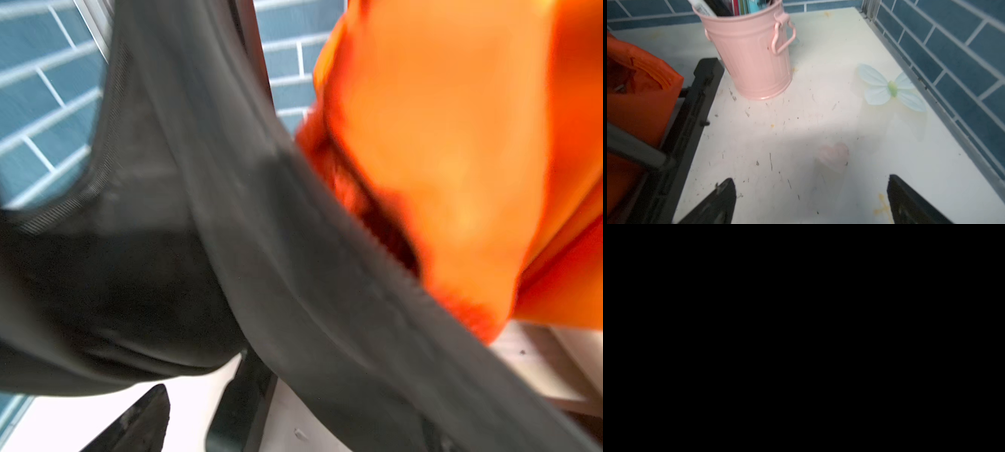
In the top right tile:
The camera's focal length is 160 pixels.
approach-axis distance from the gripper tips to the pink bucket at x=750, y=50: 4.3 inches.
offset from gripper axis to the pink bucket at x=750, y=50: Left: 2.5 inches, up: 2.0 inches.
